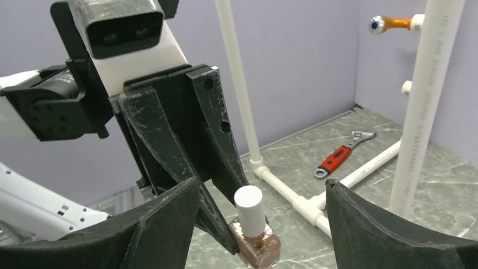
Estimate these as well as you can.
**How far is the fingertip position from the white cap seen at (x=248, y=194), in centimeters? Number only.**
0.9

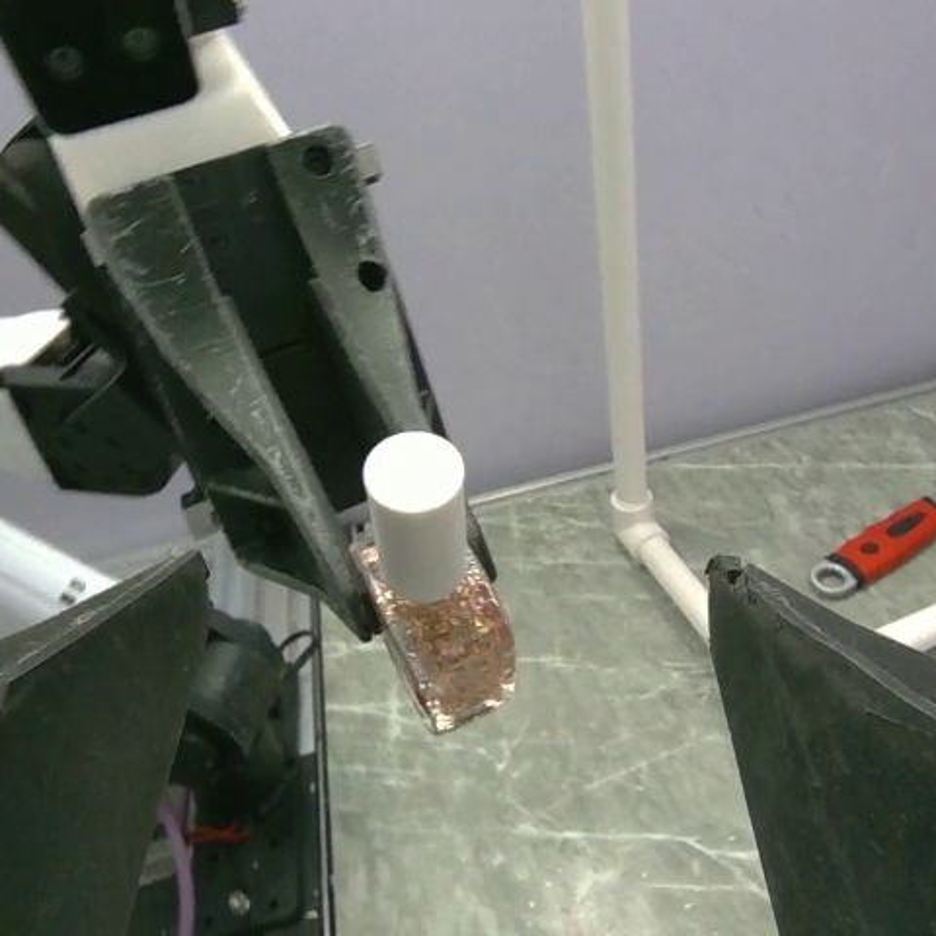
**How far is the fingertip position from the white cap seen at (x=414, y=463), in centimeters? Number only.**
2.1

